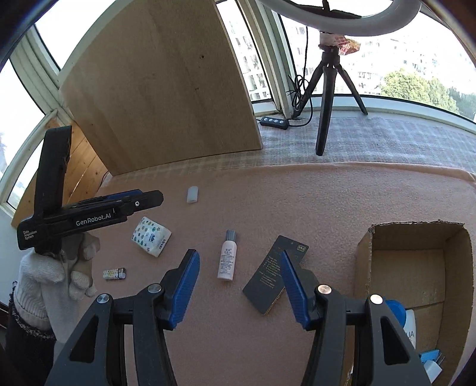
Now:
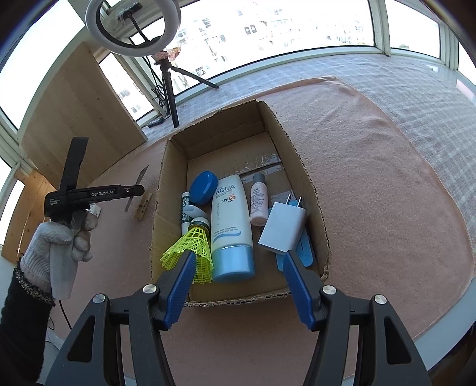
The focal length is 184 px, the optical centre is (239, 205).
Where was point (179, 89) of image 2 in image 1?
[317, 89]
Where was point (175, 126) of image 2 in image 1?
[320, 154]
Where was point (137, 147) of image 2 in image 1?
[245, 152]
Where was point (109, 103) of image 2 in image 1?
[220, 70]
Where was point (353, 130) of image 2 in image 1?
out of view
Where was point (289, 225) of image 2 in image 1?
out of view
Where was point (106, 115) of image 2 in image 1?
[208, 86]
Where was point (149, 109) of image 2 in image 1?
[264, 97]
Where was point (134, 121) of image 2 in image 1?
[253, 114]
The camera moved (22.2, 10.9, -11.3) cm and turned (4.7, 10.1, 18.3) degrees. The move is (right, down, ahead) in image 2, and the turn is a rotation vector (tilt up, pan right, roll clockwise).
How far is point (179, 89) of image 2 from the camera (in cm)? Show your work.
In image 1: (317, 89)
Lens distortion: too large to triangulate
Depth ≈ 50.5 cm
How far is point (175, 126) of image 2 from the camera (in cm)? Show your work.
In image 1: (320, 154)
Lens distortion: too large to triangulate
Depth ≈ 43.1 cm
